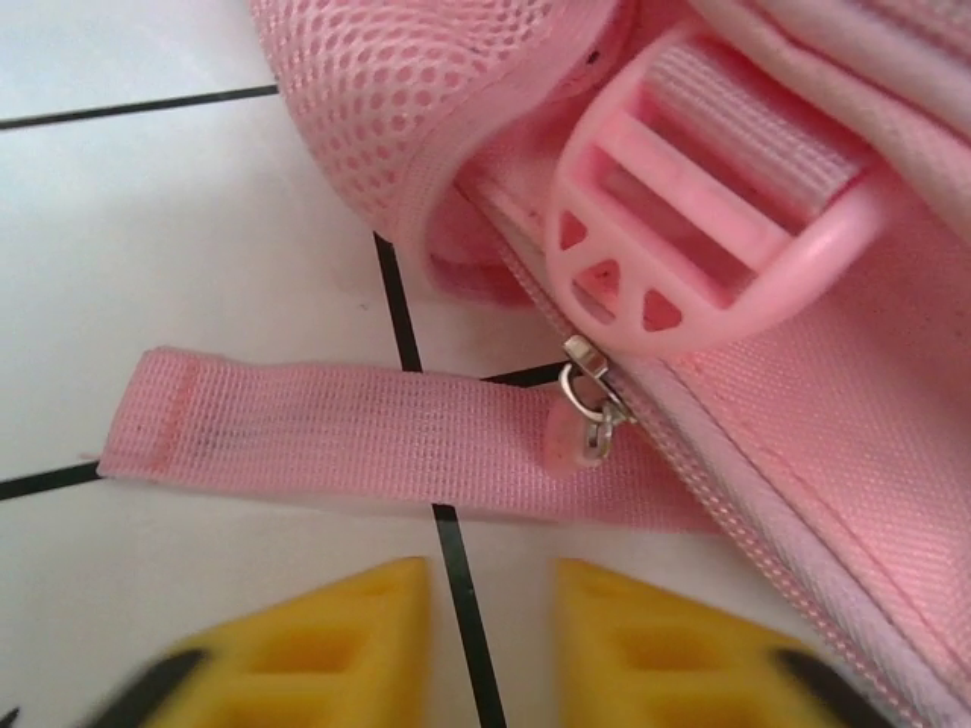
Query: I'm trying to figure out the layout here. Is the backpack near x=850, y=486 on the left or the right of the loose pink strap near x=334, y=425 in the photo?
Result: Right
Query: Is the pink buckle near x=713, y=228 outside the sphere of radius 0.04m centered on the gripper fingertips?
Result: Yes
Query: Is the loose pink strap near x=334, y=425 supposed to come closer to the camera or go farther from the camera to get to the pink buckle near x=713, y=228?
Result: Closer
Query: If you start at the pink buckle near x=713, y=228 and move toward the backpack near x=850, y=486 in the picture, do you go down or up?
Result: Down
Query: Which vertical image direction should the gripper follow to line up with the loose pink strap near x=334, y=425?
Result: Up
